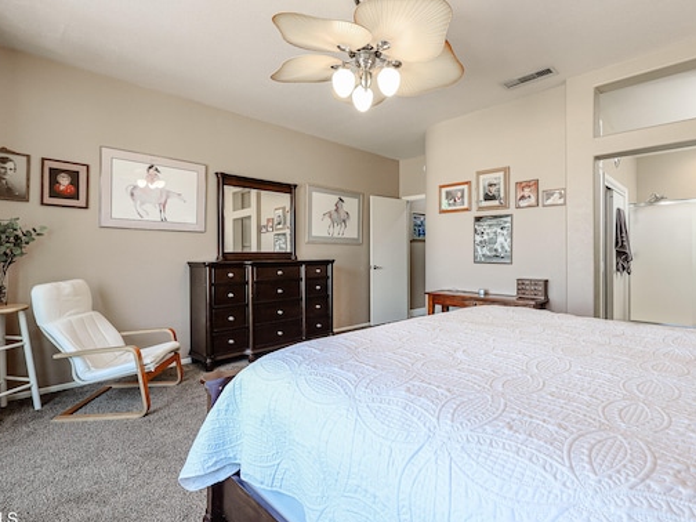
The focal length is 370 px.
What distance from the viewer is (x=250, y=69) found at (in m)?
3.07

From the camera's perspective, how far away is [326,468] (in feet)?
3.03

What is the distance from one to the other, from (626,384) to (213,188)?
12.5ft

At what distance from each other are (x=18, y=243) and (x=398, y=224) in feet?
14.1

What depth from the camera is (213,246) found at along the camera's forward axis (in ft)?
13.0

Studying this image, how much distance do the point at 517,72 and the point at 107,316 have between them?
414 centimetres

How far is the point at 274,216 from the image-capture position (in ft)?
14.3

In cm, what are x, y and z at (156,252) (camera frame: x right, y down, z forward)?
(-181, -9, 358)

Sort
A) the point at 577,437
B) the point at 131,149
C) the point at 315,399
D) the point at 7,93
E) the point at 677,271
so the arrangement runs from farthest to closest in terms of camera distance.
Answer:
the point at 677,271 → the point at 131,149 → the point at 7,93 → the point at 315,399 → the point at 577,437

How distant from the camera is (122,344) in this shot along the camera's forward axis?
2993 millimetres

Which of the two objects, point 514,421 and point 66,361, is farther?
point 66,361

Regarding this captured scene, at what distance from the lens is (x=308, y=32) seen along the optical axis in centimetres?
174

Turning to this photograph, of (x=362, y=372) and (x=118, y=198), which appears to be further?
(x=118, y=198)

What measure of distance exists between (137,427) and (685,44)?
4.69 m

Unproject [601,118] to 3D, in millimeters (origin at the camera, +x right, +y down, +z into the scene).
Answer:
(2365, -1336, 3324)

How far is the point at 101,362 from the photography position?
277cm

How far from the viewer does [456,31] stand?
2503 millimetres

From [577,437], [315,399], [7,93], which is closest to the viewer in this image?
[577,437]

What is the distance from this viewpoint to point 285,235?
176 inches

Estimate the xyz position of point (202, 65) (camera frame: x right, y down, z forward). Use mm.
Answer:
(-1187, -1604, 3021)

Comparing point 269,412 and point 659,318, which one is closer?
point 269,412

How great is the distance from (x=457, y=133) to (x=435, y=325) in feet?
10.1

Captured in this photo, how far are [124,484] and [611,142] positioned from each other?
4.08 m
